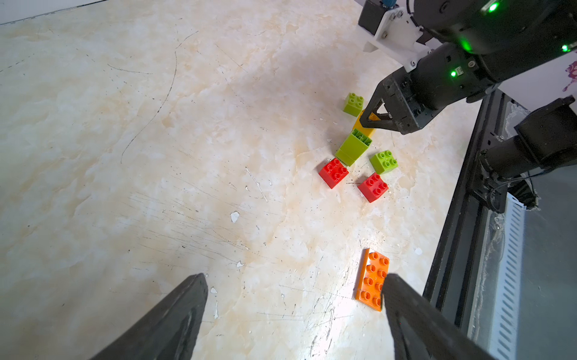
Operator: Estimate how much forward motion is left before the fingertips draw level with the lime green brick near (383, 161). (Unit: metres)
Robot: 0.246 metres in the pointing direction.
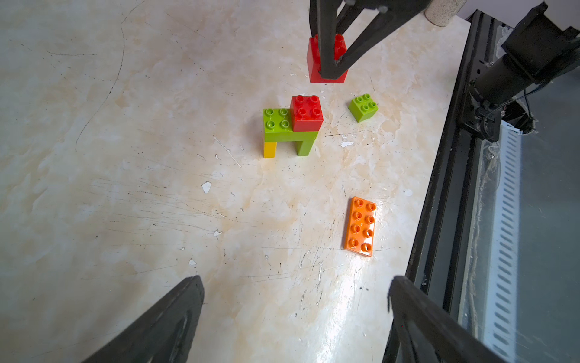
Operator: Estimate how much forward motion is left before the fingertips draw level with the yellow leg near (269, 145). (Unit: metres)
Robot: 0.178 metres in the pointing direction.
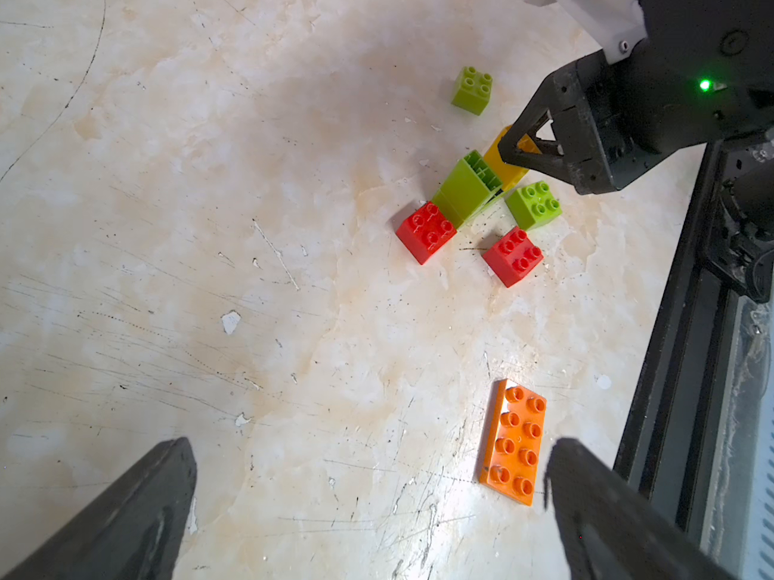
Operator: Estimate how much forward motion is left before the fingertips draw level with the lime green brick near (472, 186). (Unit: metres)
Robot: 0.204 metres in the pointing direction.
